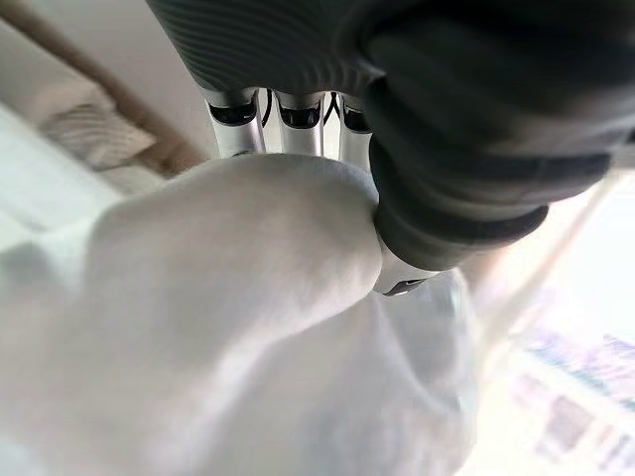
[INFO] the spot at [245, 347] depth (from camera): 9 centimetres
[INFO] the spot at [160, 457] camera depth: 8 centimetres
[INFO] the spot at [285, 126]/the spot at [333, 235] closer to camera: the spot at [333, 235]
